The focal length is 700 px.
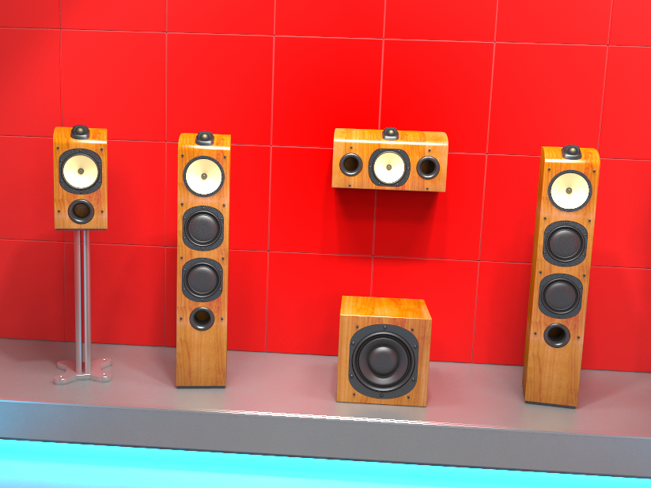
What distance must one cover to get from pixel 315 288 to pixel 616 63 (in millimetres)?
1706

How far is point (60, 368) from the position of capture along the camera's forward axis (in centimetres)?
305

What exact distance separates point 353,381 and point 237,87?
1.45 meters

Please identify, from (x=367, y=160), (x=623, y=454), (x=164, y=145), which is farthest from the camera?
(x=164, y=145)

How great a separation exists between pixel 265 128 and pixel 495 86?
3.51ft

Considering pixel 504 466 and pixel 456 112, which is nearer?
pixel 504 466

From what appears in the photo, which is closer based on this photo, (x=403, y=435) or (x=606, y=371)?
(x=403, y=435)

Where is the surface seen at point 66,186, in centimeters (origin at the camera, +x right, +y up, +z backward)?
(-103, 23, -278)

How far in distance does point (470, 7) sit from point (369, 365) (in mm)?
1655

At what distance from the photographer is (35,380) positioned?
2.91m

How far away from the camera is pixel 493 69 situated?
3.19m

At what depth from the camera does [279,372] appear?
3.13m

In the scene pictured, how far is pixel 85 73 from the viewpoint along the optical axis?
3.28 m

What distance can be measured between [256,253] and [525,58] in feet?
5.00

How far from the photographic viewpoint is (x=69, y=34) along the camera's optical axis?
128 inches

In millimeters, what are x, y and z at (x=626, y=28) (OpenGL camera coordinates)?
(1334, 955, -3131)

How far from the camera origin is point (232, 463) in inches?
109

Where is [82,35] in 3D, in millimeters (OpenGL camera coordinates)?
(-1128, 970, -3252)

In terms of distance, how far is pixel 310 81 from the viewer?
3.23 metres

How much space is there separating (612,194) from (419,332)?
3.98ft

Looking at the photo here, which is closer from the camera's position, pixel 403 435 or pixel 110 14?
pixel 403 435

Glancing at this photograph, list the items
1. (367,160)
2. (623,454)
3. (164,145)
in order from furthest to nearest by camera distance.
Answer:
(164,145) → (367,160) → (623,454)

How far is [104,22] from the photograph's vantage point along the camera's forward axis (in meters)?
3.24
